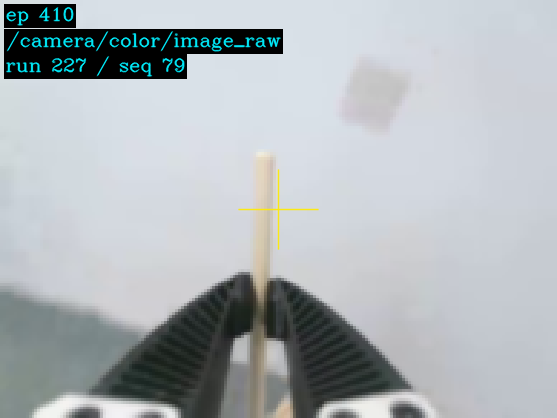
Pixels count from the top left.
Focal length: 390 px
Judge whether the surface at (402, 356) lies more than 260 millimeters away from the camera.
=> Yep.
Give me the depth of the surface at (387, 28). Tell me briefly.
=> The depth is 386 millimeters.
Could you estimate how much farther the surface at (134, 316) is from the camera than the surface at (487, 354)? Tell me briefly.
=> Roughly 73 millimeters.
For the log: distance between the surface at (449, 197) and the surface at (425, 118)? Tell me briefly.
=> The distance is about 89 millimeters.
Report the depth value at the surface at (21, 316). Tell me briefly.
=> Around 516 millimeters.
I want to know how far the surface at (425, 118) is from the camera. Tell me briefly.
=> Looks like 406 millimeters.
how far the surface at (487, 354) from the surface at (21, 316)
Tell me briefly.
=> The distance is about 596 millimeters.
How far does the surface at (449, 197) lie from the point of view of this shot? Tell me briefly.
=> Somewhere near 427 millimeters.
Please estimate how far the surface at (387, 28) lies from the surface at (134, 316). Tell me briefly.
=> approx 483 millimeters
